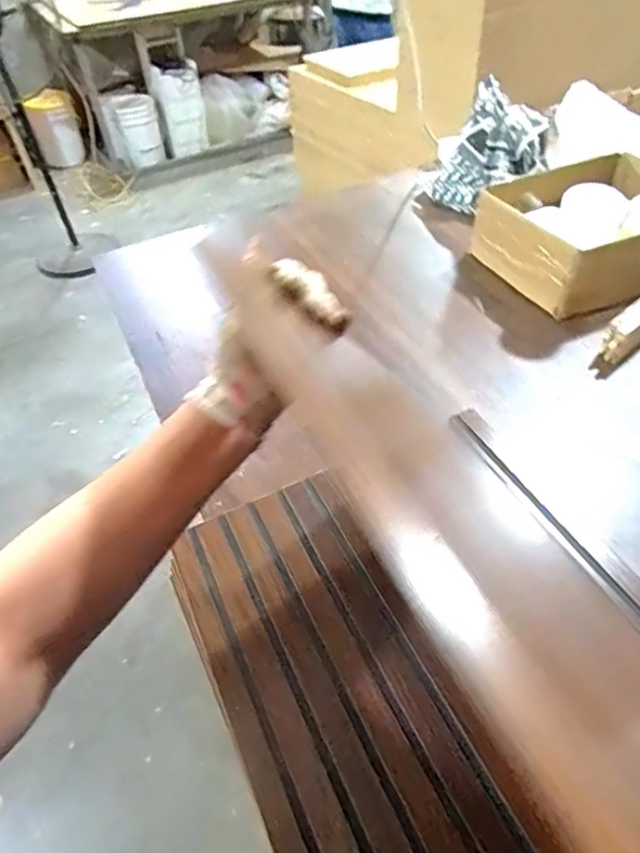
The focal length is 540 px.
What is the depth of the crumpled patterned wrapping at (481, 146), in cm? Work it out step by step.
Edge pixels: (498, 81), (431, 202)
Physical size ≈ 28.1 cm
Size in pixels = sqrt((498 - 431)^2 + (202 - 81)^2) = 138 px
Distance from the camera = focal length * physical size / size in pixels = 540 * 28.1 / 138 = 110.0 cm
